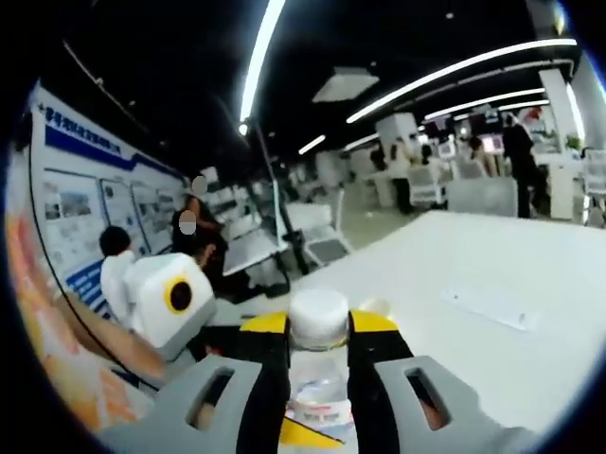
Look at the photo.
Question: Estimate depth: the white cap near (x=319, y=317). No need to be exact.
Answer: 4 inches.

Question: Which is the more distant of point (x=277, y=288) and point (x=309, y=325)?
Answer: Point (x=277, y=288).

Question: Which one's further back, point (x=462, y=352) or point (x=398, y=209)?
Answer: Point (x=398, y=209).

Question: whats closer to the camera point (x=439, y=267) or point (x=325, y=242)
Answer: Point (x=439, y=267).

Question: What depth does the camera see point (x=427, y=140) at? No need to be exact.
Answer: 121 inches.

